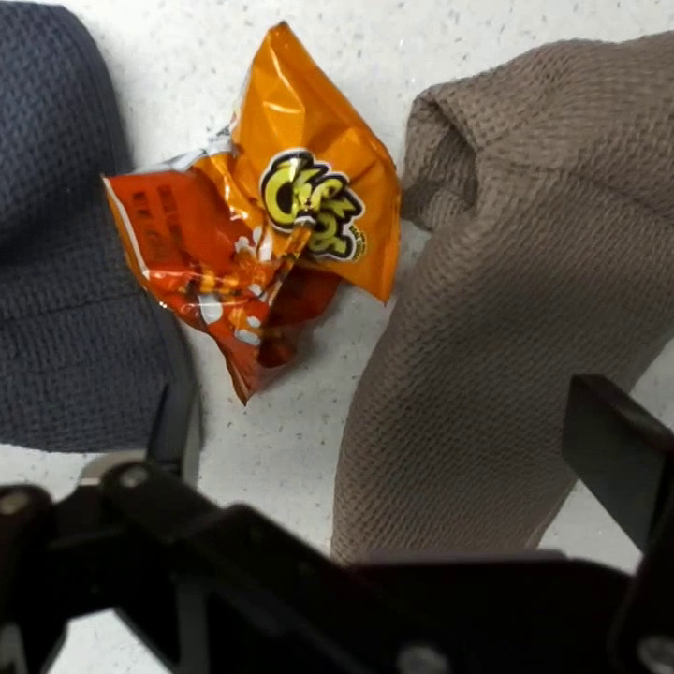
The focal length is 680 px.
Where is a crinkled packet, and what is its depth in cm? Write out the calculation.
Location: (261, 218)
Edge pixels: (159, 300), (370, 131)
Apparent span = √((370 - 159)² + (300 - 131)²) = 270 px
Real span ≈ 10.2 cm
Depth = focal length · real span / apparent span = 680 · 10.2 / 270 = 25.7 cm
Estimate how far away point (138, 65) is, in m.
0.275
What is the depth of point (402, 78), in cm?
28.6
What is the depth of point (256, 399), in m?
0.315
